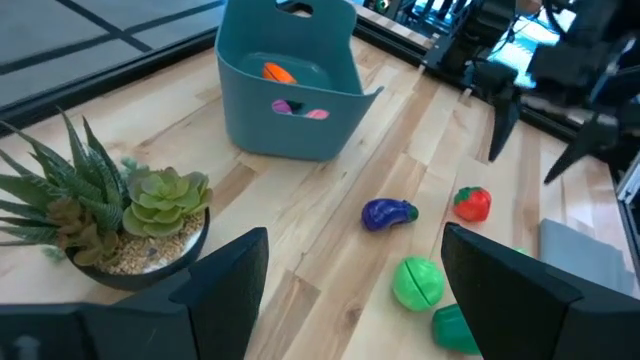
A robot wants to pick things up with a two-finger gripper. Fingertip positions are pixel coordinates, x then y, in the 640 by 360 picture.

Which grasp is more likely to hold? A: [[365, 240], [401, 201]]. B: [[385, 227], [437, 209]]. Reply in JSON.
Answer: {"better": "A", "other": "finger_hits_object"}

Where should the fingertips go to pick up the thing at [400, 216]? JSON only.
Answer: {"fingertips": [[370, 195], [370, 248]]}

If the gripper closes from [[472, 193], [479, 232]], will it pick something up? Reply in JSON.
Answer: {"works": true}

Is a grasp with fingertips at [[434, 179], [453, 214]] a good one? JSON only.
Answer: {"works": false, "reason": "slips"}

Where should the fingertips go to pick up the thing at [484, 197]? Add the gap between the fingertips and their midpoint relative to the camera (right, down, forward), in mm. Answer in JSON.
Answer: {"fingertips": [[441, 198], [495, 222]], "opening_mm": 78, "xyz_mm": [192, 36, 428]}

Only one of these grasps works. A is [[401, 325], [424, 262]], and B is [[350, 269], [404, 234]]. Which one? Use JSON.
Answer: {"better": "A", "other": "misses"}

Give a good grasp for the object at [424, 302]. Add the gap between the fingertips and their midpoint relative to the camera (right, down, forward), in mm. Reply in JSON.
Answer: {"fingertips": [[400, 328], [411, 253]], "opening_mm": 86, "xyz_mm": [84, 105, 325]}

